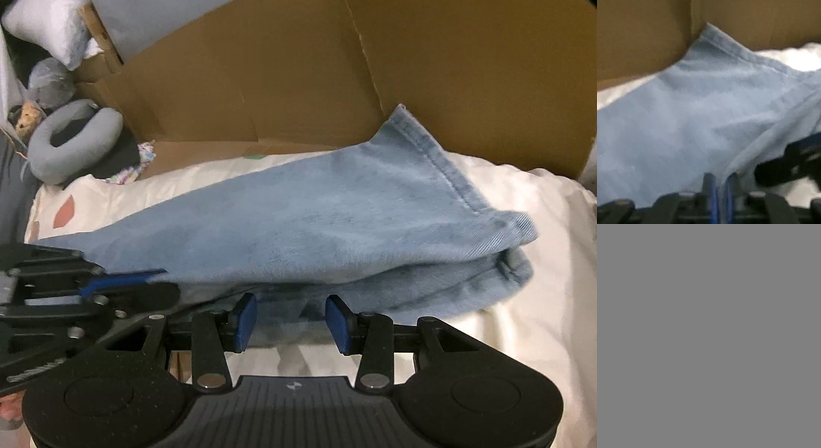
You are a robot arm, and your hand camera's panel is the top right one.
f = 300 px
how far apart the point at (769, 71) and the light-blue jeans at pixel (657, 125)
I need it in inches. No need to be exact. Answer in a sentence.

I get 6 inches.

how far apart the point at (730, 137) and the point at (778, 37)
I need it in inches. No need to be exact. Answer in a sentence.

I get 7 inches.

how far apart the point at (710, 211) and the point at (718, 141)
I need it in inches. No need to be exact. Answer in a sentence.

I get 6 inches.

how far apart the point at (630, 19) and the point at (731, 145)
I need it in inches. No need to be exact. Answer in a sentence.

I get 8 inches.

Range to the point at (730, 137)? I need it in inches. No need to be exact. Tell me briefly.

Close to 10 inches.

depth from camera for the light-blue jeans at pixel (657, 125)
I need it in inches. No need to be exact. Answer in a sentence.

The camera is 10 inches from the light-blue jeans at pixel (657, 125).

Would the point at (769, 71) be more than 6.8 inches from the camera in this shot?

Yes

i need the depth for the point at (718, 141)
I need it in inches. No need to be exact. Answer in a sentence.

It's roughly 10 inches from the lens.

